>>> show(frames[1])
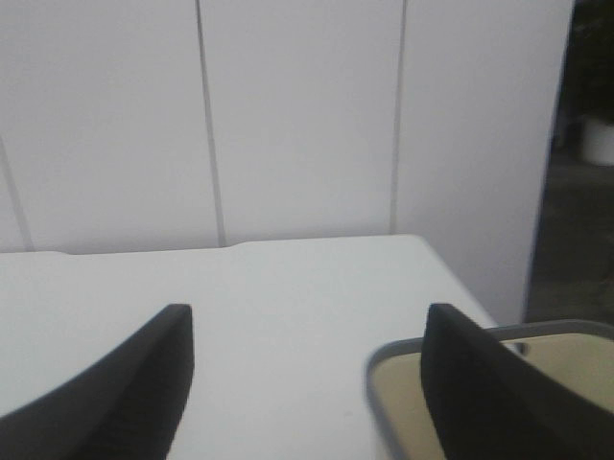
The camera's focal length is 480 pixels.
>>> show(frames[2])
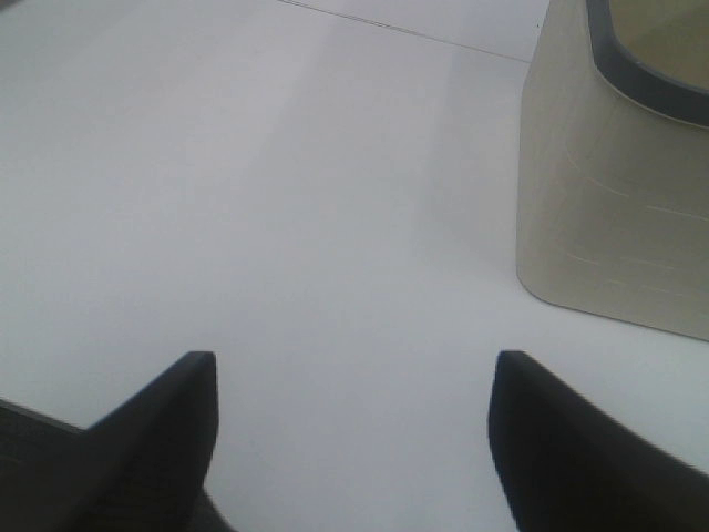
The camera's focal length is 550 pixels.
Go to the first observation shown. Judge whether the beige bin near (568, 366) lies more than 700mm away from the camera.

no

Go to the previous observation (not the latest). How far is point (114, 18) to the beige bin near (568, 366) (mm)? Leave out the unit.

830

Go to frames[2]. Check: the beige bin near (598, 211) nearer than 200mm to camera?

no

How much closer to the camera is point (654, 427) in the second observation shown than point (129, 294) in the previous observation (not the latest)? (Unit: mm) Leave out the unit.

401

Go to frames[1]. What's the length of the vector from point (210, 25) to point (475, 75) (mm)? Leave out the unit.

514

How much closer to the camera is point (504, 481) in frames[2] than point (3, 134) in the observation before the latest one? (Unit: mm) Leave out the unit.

762

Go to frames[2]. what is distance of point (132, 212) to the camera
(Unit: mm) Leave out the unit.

465

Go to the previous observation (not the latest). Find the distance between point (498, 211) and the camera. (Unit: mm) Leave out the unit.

1091

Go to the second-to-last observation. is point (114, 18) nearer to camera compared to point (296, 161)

yes

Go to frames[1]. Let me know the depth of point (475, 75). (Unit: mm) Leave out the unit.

951

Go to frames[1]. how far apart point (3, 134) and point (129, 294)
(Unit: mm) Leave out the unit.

387

